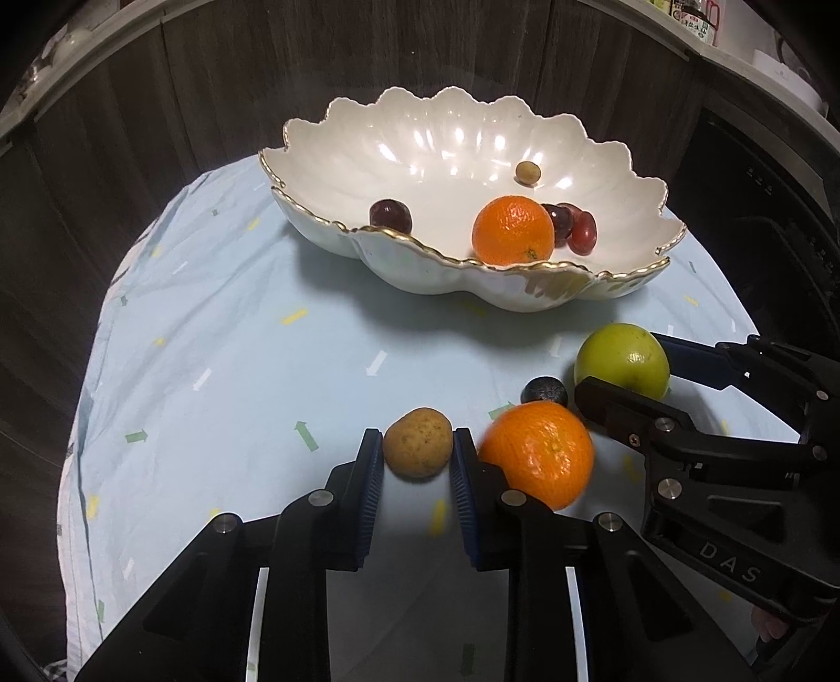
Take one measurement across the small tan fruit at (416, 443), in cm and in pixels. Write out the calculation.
Actual size ≈ 2.4 cm
Endpoints: (382, 443), (452, 443)
Size in pixels = 452 - 382 = 70 px
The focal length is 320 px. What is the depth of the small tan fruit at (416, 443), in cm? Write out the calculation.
Depth = focal length × actual size / size in pixels = 320 × 2.4 / 70 = 11.0 cm
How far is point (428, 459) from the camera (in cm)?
10.5
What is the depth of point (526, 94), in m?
0.391
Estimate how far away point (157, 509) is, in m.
0.104
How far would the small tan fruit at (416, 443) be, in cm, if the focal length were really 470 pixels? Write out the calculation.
Depth = focal length × actual size / size in pixels = 470 × 2.4 / 70 = 16.1 cm
